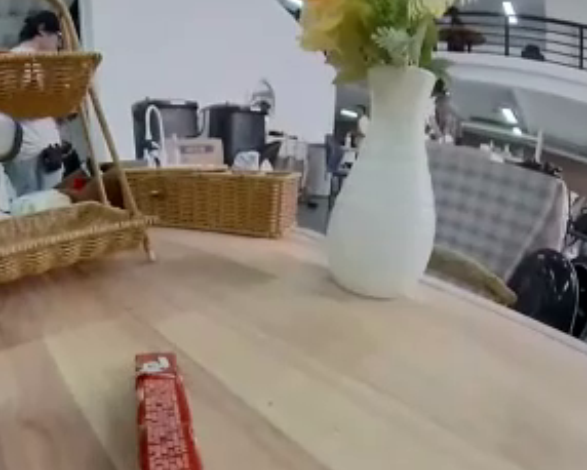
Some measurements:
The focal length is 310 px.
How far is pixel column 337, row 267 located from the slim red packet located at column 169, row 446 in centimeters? about 24.8 cm
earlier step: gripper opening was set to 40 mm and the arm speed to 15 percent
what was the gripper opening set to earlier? the gripper opening was set to 40 mm.
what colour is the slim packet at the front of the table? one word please red
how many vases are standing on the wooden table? there's one vase on the table.
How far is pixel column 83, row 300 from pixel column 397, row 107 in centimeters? about 31.9 cm
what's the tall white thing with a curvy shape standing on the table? a flower vase
